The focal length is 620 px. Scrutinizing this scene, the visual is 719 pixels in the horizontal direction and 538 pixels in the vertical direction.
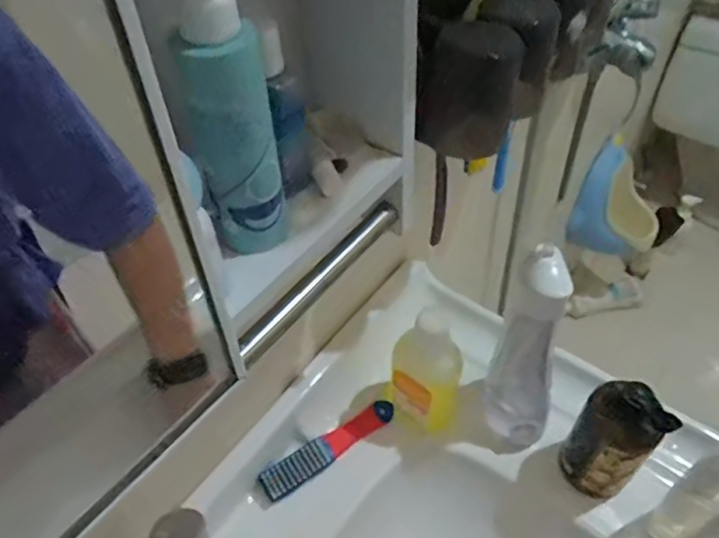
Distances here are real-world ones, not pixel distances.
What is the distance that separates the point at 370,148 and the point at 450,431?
0.369 meters

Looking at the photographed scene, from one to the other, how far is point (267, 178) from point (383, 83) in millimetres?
113

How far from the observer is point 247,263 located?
0.367 meters

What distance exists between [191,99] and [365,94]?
0.145 metres

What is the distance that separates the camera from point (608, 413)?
0.524 metres

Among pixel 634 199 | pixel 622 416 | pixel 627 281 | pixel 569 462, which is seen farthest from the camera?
pixel 627 281

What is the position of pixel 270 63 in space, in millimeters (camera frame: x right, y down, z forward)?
(-51, -117, 355)

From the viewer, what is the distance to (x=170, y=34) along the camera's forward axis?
0.286m

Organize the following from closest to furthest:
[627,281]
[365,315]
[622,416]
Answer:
[622,416], [365,315], [627,281]

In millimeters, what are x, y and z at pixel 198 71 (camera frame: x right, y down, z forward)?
(-77, -95, 299)

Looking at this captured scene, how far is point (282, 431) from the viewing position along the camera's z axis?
62.1 centimetres

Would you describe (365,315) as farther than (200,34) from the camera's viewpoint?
Yes

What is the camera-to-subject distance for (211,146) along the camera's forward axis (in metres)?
0.325

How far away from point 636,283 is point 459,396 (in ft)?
4.133

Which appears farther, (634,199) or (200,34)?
(634,199)

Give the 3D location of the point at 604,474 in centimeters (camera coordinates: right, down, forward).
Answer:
(22.0, 18.5, 56.0)

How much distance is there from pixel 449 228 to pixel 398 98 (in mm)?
402

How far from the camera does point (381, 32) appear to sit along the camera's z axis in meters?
0.381

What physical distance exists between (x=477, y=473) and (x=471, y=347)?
0.455 ft

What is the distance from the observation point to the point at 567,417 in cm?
65.3

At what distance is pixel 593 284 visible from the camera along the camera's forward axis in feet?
5.971

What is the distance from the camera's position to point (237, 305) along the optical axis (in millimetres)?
360

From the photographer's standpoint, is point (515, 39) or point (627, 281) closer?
point (515, 39)
